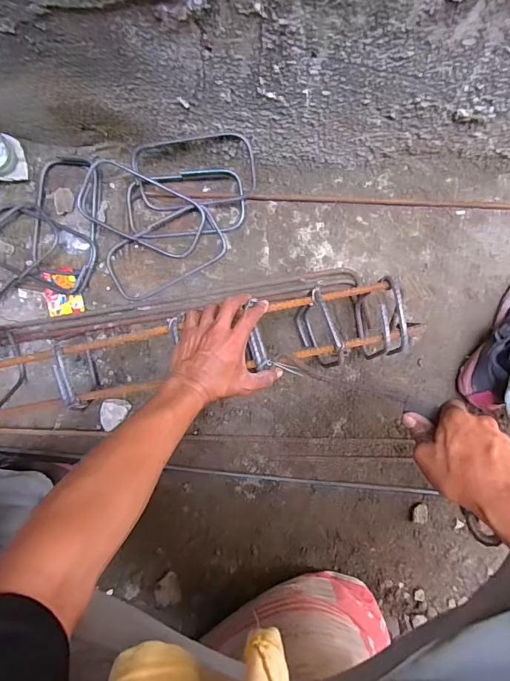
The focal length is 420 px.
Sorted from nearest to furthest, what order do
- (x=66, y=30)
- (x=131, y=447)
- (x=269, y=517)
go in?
(x=131, y=447) → (x=66, y=30) → (x=269, y=517)

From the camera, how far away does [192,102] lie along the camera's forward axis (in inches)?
24.67

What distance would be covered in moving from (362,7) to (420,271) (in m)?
0.436

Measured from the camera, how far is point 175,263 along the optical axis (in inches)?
29.82

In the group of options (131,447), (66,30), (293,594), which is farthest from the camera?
(293,594)

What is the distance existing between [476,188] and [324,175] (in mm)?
292

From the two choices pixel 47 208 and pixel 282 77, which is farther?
pixel 47 208

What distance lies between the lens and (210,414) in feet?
2.442

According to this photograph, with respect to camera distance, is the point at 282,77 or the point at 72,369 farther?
the point at 72,369

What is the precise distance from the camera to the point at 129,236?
2.419 feet

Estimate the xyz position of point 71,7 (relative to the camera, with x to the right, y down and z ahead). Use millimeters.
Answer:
(-210, -381, 484)

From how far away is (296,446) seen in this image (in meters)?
0.747

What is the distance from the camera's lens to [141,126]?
0.694 meters

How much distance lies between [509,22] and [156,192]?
0.550 metres

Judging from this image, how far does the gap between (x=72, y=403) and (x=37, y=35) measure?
1.551ft

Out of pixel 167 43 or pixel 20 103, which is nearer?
pixel 167 43

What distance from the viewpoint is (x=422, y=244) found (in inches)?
30.89

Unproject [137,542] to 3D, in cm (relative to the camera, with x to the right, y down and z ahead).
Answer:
(-19.9, 34.3, 71.9)

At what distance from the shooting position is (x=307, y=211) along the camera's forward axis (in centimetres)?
79.0

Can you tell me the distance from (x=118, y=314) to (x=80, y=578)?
20.06 inches

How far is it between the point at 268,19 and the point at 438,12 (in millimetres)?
190

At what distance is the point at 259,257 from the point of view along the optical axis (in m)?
0.764

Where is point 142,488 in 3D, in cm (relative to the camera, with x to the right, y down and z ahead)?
(-10.4, 13.6, 39.1)
